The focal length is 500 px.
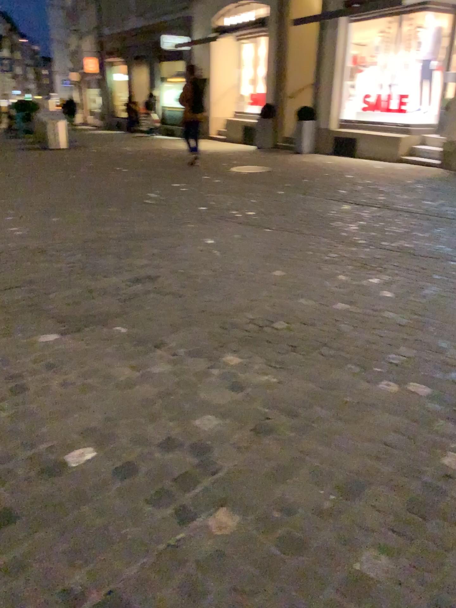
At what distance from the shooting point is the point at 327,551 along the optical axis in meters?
1.47

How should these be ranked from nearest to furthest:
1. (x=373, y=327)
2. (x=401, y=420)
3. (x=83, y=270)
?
(x=401, y=420) < (x=373, y=327) < (x=83, y=270)

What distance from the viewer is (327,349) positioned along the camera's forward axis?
2623 millimetres

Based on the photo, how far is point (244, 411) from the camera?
2119mm

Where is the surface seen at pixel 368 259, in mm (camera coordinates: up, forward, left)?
(308, 4039, -1130)

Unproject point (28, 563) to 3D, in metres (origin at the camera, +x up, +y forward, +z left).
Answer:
(-0.76, 1.45, 0.57)

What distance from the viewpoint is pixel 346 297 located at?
3.28m

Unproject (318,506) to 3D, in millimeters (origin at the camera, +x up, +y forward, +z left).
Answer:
(-673, 1628, -295)

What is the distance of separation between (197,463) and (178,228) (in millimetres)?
3342

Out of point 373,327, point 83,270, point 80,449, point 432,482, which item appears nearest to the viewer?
point 432,482

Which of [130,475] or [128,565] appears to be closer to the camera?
[128,565]

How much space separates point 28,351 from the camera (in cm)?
264

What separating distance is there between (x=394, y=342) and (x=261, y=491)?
1339 mm

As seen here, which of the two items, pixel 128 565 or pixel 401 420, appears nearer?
pixel 128 565

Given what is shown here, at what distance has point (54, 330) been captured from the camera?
9.37 ft

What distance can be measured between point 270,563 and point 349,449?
0.59 metres

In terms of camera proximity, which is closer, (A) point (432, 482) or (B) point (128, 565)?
(B) point (128, 565)

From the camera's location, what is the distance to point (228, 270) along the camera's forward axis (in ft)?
12.3

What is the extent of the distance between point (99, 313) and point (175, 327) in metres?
0.52

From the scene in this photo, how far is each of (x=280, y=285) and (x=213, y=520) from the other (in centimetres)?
209

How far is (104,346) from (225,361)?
659 mm

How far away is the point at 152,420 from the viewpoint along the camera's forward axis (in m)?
2.07

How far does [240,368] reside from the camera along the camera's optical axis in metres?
2.44
